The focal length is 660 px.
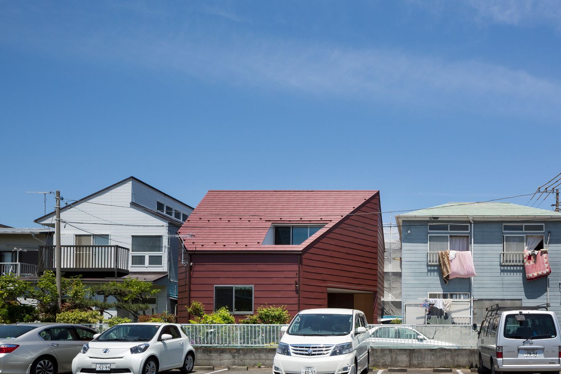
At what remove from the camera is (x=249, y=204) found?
30.1 meters

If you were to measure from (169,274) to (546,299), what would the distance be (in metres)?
17.9

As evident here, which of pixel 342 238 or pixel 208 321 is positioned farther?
pixel 342 238

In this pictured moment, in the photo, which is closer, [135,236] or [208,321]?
[208,321]

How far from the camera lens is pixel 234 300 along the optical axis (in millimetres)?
25825

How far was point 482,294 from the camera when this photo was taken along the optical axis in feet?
94.0

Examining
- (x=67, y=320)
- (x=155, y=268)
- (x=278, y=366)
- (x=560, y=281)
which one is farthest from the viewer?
(x=155, y=268)

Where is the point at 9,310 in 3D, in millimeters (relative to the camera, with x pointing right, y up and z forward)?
(-9220, -4201, 22533)

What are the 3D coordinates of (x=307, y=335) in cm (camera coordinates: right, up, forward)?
(61, -332, 1478)

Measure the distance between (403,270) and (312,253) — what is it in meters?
4.96

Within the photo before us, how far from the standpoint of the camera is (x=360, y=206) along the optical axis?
29668 mm

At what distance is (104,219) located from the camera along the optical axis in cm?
3530

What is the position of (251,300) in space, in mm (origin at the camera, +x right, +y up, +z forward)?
(-1110, -4427, 25663)

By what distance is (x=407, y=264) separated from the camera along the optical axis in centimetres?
2916

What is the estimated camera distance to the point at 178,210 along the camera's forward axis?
43.4 m

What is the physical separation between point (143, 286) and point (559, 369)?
16.4 m

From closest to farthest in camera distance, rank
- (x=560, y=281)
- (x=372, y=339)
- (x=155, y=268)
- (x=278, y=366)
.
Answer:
1. (x=278, y=366)
2. (x=372, y=339)
3. (x=560, y=281)
4. (x=155, y=268)

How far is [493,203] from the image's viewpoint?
31558 millimetres

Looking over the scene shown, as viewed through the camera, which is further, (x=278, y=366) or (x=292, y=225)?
(x=292, y=225)

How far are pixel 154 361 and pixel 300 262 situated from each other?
10485 mm

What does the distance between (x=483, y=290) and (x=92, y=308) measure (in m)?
17.0

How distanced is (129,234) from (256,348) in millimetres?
17108

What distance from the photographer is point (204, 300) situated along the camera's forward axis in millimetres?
25931
